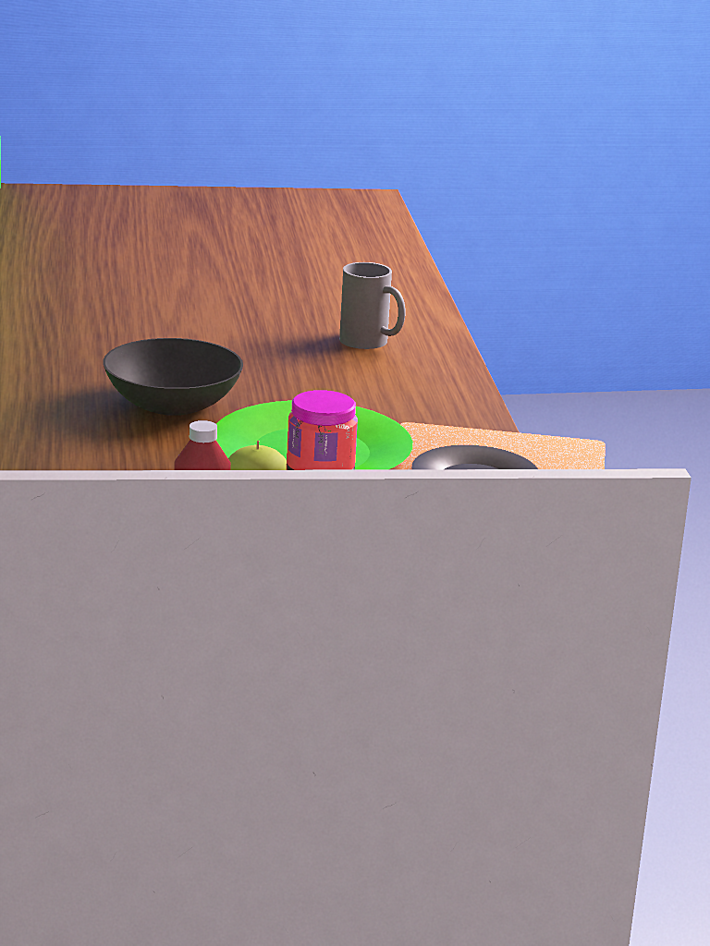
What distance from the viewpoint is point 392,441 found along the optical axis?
8.164ft

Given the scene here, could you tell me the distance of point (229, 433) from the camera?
97.68 inches

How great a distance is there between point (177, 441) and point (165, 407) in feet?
0.189

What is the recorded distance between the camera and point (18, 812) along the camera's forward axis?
1.949 meters

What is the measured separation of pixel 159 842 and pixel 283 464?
498 millimetres

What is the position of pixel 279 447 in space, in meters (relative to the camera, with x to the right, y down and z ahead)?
(-0.092, -0.031, 2.475)

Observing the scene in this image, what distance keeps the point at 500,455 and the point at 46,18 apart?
7.802 feet

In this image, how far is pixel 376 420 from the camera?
99.94 inches

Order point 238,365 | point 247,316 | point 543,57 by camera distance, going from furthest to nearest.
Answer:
point 543,57
point 247,316
point 238,365

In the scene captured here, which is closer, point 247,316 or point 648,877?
point 247,316

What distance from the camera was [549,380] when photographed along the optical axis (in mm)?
5085

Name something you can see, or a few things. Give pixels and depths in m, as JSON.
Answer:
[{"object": "bowl", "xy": [173, 372], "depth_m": 2.653}]

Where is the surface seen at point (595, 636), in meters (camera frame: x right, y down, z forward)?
(0.232, 0.158, 1.947)

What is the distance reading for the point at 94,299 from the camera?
2.946 metres

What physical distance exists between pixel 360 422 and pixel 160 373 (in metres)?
0.290

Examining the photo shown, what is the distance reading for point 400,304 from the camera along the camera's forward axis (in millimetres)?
2780

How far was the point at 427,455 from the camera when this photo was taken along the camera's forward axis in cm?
245.3

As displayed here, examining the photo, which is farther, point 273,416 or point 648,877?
point 648,877
